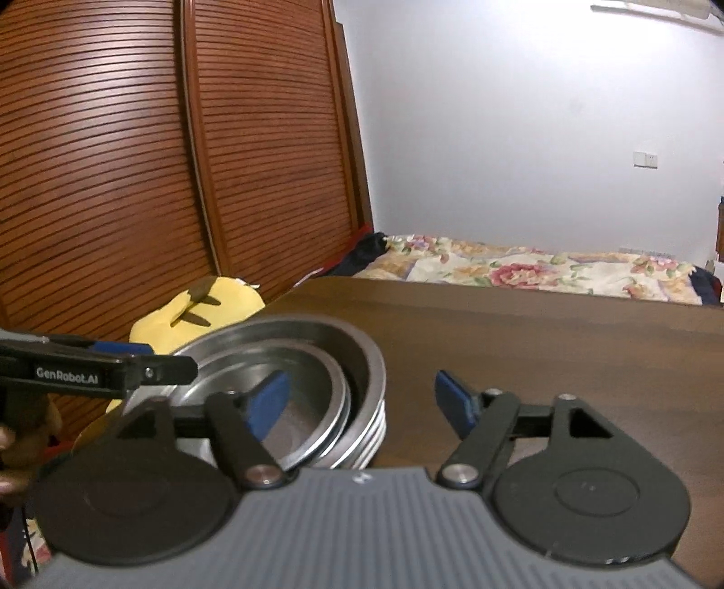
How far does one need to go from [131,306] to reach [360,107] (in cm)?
213.4

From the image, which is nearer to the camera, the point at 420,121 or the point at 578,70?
the point at 578,70

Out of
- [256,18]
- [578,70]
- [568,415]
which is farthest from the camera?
[578,70]

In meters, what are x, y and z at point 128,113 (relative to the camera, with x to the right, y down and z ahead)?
(-0.593, -0.460, 0.592)

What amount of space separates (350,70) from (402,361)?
8.145ft

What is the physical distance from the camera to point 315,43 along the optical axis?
1.073 m

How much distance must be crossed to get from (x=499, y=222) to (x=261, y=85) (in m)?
1.679

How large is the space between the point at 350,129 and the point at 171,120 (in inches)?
31.54

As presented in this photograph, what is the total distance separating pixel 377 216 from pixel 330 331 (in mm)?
2388

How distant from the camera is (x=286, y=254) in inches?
44.57

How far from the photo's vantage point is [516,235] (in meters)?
2.012

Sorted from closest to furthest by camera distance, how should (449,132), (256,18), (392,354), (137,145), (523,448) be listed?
(523,448) < (392,354) < (137,145) < (256,18) < (449,132)

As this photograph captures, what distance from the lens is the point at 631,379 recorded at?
217 mm

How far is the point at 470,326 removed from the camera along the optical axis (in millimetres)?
356

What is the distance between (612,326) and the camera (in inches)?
11.59

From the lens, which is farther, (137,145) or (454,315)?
(137,145)

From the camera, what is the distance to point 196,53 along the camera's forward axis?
673 mm

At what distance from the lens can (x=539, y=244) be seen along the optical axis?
1944 millimetres

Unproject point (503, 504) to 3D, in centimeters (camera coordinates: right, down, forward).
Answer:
(2.4, 3.5, 4.5)

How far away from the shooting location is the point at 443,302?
0.419 meters

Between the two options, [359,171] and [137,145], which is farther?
[359,171]

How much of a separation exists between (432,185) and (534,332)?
204.7 cm

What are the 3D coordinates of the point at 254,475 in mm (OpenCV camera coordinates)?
(-21, 34, 55)
